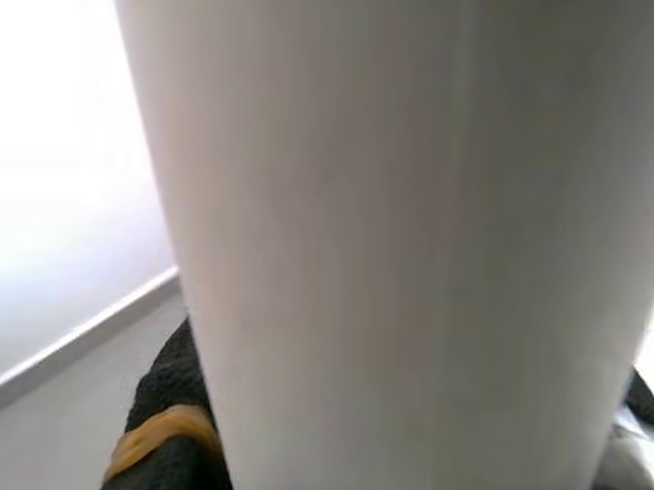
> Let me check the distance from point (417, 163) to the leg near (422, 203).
4 millimeters
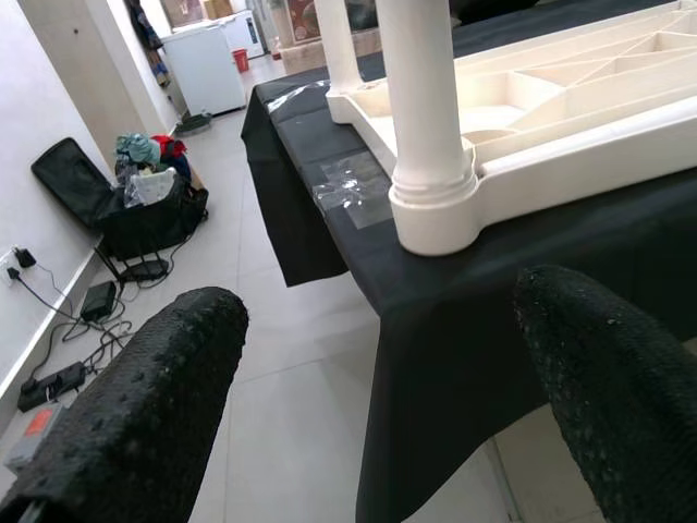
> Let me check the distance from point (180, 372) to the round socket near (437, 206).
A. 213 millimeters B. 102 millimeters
A
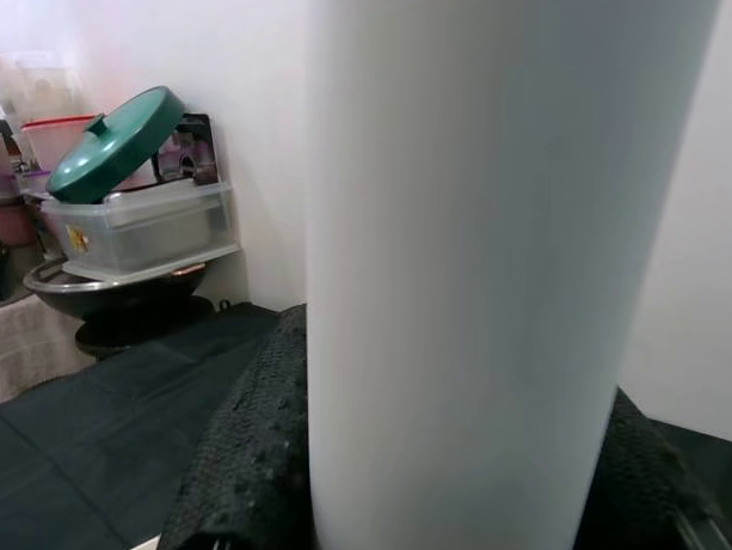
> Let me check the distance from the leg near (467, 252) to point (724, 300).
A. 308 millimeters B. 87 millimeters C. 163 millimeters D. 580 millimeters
D
